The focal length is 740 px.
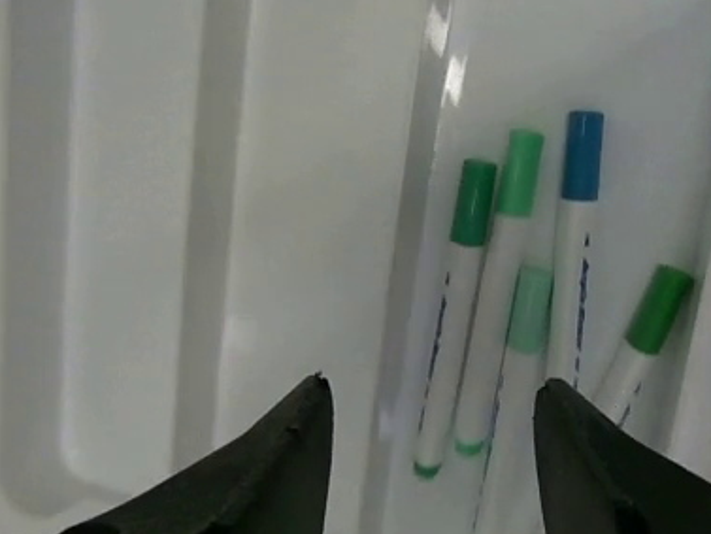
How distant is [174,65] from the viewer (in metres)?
0.307

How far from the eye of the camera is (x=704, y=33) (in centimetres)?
23.1

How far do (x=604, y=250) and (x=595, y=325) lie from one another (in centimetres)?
2.7

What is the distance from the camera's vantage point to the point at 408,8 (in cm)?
26.7

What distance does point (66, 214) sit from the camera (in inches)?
13.22

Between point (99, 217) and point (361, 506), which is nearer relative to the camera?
point (361, 506)

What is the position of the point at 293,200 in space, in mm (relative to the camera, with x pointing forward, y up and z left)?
(295, 26, 24)

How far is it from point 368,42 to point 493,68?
0.157ft

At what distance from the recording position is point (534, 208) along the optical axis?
0.259 m

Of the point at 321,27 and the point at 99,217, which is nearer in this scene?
the point at 321,27

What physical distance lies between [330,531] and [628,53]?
22.0 cm

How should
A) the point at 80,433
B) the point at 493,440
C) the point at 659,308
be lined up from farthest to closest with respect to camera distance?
the point at 80,433 → the point at 493,440 → the point at 659,308

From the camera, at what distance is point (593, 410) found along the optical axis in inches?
4.58

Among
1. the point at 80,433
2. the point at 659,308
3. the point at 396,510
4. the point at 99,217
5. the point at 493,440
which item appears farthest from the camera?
the point at 80,433

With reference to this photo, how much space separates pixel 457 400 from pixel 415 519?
54 mm

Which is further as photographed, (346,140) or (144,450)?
(144,450)

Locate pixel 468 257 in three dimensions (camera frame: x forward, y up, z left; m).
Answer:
(0.269, 0.003, -0.041)

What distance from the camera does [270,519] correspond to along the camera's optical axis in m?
0.092

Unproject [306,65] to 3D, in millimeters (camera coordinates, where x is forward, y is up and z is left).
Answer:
(285, 76, 18)

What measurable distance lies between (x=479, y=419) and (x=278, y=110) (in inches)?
5.57

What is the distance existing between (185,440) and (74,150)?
13.1 cm

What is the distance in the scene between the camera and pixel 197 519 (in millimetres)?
81

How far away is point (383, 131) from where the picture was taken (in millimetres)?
277
